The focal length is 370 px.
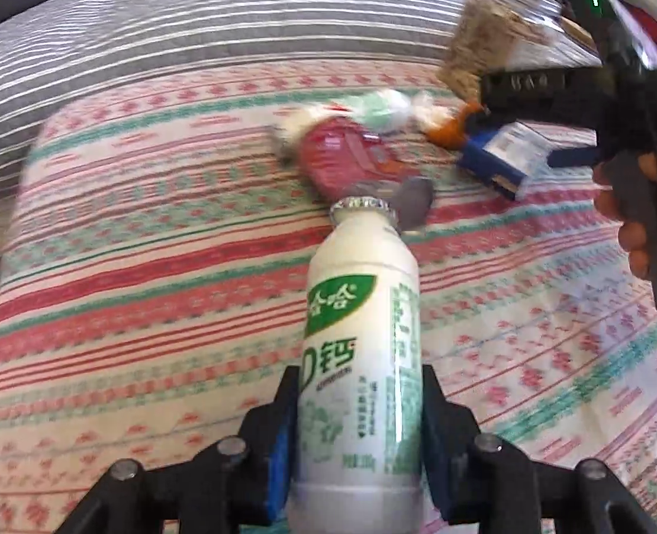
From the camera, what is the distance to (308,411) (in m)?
0.092

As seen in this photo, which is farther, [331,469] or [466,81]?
[466,81]

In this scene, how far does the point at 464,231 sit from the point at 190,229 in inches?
6.98

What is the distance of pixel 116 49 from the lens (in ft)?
0.974

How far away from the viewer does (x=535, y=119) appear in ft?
0.556

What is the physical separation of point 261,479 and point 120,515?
0.106 ft

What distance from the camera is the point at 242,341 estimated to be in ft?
0.577

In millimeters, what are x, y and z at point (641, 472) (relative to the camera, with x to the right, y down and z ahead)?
(194, 128, 136)

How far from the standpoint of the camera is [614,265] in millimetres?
234

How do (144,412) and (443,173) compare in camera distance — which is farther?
(443,173)

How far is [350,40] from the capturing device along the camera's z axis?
1.167 ft

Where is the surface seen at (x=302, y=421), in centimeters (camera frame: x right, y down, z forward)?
(-0.8, 4.1, 9.2)

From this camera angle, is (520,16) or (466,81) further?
(466,81)

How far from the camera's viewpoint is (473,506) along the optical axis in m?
0.058

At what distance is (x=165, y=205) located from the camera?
0.220 meters

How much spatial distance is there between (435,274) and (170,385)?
0.160m

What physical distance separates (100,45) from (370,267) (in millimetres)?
422

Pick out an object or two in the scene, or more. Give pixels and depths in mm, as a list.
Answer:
- patterned tablecloth (166, 292): 186 mm
